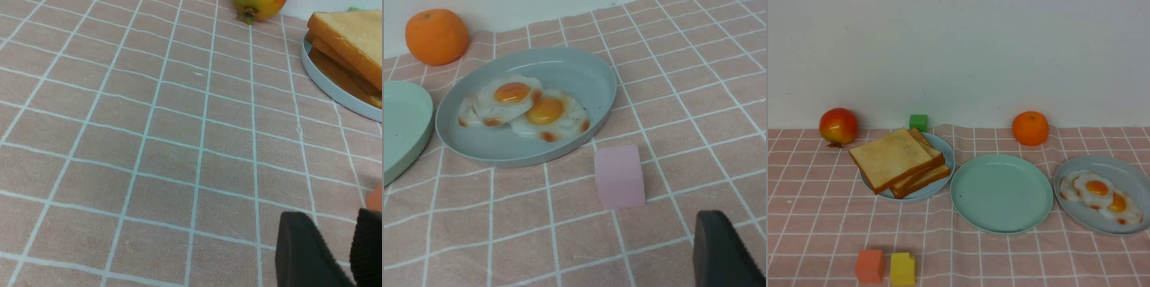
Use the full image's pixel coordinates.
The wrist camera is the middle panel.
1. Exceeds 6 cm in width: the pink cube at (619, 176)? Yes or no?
no
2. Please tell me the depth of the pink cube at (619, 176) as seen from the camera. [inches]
10.4 in
